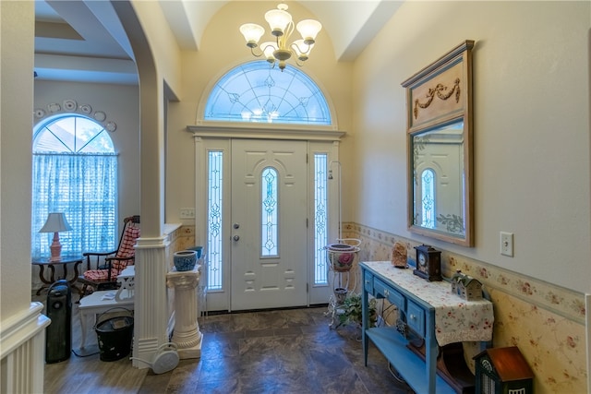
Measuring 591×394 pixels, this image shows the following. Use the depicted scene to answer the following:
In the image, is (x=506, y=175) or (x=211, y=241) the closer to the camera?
(x=506, y=175)

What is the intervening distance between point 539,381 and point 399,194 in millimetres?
1562

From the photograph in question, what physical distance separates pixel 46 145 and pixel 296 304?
422 cm

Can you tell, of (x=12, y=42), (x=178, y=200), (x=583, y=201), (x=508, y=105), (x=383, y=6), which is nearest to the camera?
(x=12, y=42)

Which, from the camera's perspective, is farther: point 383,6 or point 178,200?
point 178,200

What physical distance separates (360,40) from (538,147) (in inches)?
95.1

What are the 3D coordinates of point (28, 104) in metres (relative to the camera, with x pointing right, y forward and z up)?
(-0.91, 0.99, 0.31)

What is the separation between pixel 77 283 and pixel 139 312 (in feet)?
8.27

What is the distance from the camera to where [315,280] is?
3.66 meters

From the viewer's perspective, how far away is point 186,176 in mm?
3373

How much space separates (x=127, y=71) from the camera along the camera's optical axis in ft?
12.9

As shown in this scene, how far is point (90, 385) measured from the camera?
7.04 feet

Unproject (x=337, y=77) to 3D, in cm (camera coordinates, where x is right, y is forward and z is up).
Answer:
(54, 371, 152)

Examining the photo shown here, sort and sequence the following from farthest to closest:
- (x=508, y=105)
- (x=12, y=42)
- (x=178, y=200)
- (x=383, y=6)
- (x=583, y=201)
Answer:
(x=178, y=200) → (x=383, y=6) → (x=508, y=105) → (x=583, y=201) → (x=12, y=42)

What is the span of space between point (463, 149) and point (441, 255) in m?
0.74

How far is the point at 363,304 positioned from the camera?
2.45 meters

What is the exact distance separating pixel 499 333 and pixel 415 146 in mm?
1403

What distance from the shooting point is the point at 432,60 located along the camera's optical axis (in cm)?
215

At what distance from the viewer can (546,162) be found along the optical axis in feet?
4.35

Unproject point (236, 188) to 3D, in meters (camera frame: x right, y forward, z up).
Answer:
(-0.70, 3.46, 0.10)

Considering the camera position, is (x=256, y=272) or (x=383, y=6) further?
(x=256, y=272)

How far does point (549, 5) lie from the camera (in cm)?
131

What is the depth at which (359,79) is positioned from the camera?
352 centimetres
